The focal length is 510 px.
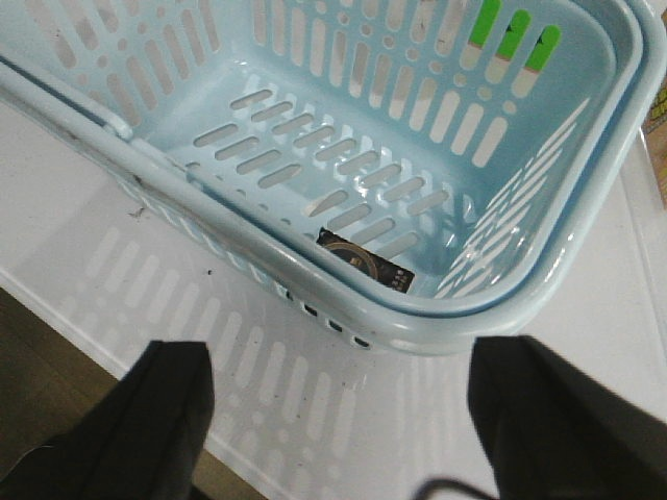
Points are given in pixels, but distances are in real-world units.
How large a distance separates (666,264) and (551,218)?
0.880ft

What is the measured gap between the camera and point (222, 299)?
37.5 centimetres

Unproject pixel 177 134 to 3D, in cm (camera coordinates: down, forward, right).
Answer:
(-8.5, 42.5, -12.6)

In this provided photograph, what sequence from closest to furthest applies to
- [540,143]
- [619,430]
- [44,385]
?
[619,430], [540,143], [44,385]

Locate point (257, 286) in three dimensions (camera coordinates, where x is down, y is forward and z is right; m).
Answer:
(0.036, 0.379, -0.054)

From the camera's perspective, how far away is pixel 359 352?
363 mm

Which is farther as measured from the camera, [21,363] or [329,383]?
[21,363]

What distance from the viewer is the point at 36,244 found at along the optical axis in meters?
0.387

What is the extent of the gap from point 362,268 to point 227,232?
6.77 inches

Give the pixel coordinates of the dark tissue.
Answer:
(364, 261)

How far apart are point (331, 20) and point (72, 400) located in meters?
1.047

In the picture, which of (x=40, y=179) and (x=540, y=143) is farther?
(x=40, y=179)

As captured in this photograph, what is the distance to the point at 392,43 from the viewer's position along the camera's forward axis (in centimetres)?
36.2

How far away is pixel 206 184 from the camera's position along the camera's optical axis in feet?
0.662

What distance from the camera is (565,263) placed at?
19.4 cm

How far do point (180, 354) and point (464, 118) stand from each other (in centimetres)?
31.7

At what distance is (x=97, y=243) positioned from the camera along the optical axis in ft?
1.278

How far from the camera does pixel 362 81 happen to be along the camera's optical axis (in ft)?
1.339
